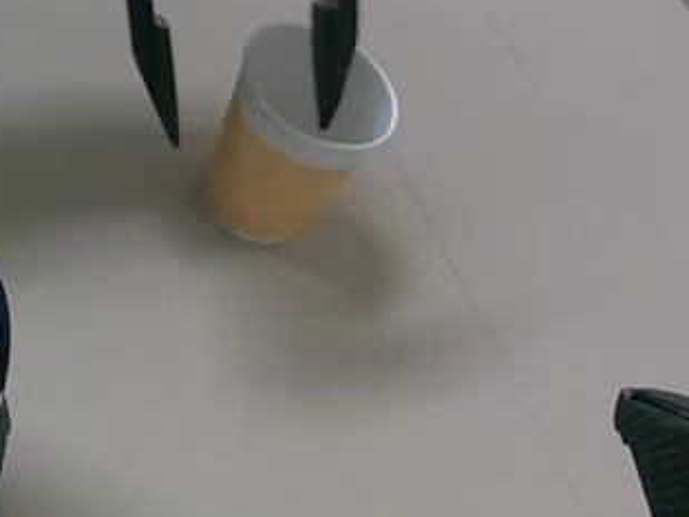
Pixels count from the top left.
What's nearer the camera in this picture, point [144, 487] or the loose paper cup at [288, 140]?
Point [144, 487].

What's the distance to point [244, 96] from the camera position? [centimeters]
38.5 centimeters.

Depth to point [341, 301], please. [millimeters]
438 millimeters.

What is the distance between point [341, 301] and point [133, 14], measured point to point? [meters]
0.175 meters.

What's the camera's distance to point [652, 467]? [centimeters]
10.1 centimeters.

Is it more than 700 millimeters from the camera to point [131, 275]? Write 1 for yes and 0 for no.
0

